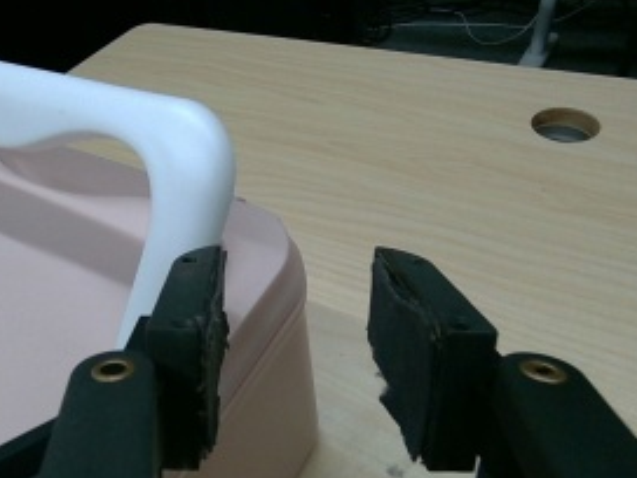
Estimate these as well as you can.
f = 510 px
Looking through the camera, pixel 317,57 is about 56.0 centimetres away.
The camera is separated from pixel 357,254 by 35.8 centimetres.
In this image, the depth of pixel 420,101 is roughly 48.2 centimetres.
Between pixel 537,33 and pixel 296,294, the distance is 170.4 centimetres.
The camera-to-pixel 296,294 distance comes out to 17.7 centimetres.
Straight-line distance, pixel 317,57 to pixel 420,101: 14.1 centimetres.
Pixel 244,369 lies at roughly 15.9 centimetres from the camera.
